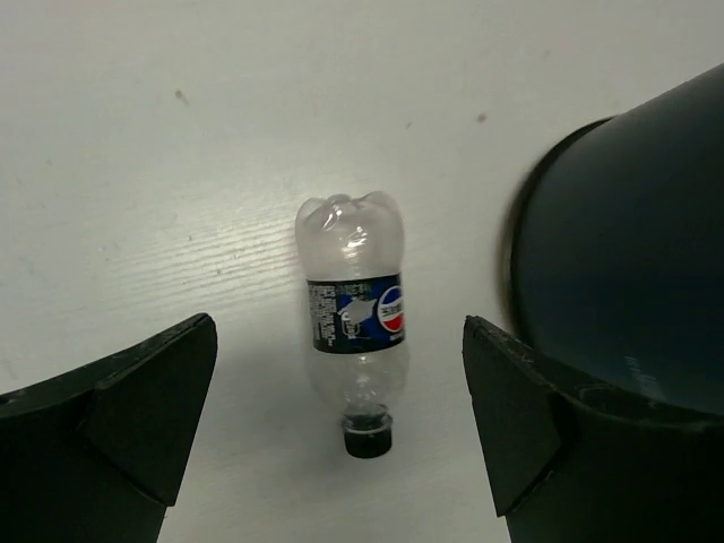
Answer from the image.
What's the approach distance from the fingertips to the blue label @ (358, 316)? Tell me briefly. The along-axis distance from the fingertips to the blue label @ (358, 316) works out to 5.5 cm.
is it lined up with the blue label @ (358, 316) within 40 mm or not no
